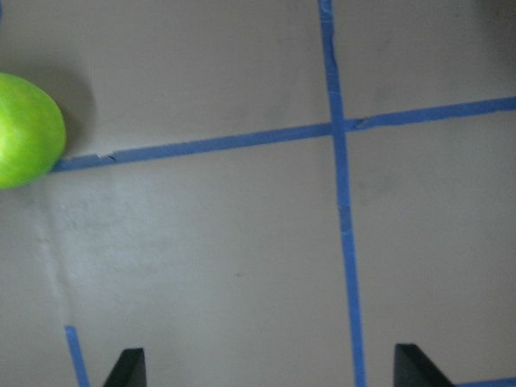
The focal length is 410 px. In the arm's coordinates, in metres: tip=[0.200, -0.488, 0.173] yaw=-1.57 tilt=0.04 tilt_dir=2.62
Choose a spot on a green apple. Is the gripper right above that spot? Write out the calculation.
Green apple: pixel (10, 128)
Where the gripper would land: (257, 248)
Gap right in the picture: about -0.161 m
Gap up in the picture: about 0.098 m
Picture right, in the arm's axes = (cos(yaw), sin(yaw)) = (cos(-1.57), sin(-1.57)) = (0.001, -1.000)
Picture up, in the arm's axes = (-sin(yaw), cos(yaw)) = (1.000, 0.001)
Move = gap right * picture right + gap up * picture up = -0.161 * (0.001, -1.000) + 0.098 * (1.000, 0.001) = (0.098, 0.161) m
Goal = tip + move = (0.200, -0.488) + (0.098, 0.161) = (0.298, -0.327) m
Distance to move = sqrt(0.098^2 + 0.161^2) = 0.188 m
Lined up (within 0.02 m)? 0.188 >= 0.02, so no
